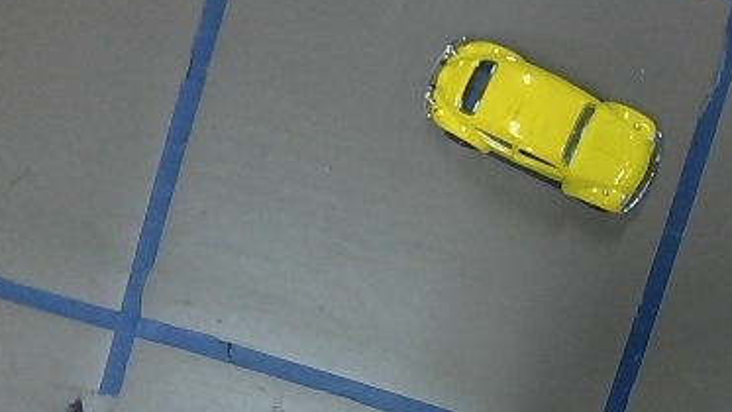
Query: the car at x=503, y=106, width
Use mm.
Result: Probably around 44 millimetres.
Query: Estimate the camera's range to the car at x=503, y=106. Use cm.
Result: That's 41.4 centimetres.
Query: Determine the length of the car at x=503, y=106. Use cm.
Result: It comes to about 11.4 centimetres.
